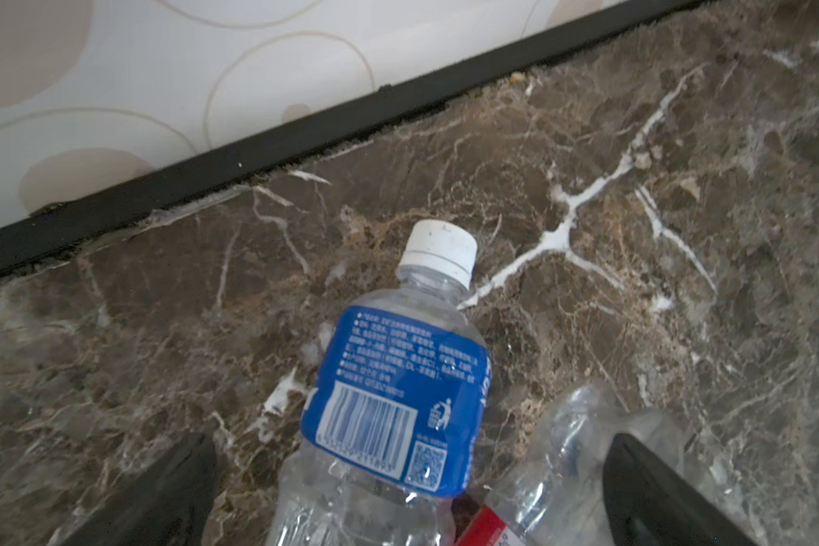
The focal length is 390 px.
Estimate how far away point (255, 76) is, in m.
0.205
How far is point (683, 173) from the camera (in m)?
0.252
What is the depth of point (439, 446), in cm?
12.9
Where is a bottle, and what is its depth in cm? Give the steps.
Position in the image: (369, 481)
Endpoints: (313, 393), (477, 434)
Span in the image = √((477 − 313)² + (434 − 393)²) = 169 px
Actual span ≈ 5.8 cm
Depth = focal length × actual span / span in the image = 390 × 5.8 / 169 = 13.4 cm
